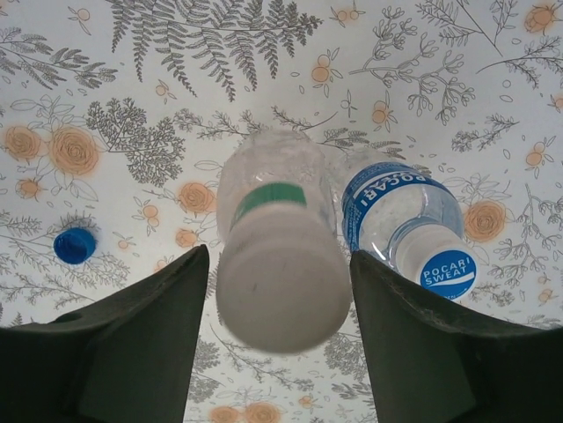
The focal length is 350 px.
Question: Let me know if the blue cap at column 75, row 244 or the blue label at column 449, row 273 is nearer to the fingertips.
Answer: The blue label.

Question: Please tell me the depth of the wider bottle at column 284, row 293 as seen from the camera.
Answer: Approximately 117 mm.

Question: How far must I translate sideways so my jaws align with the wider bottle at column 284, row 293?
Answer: Right by 2 mm.

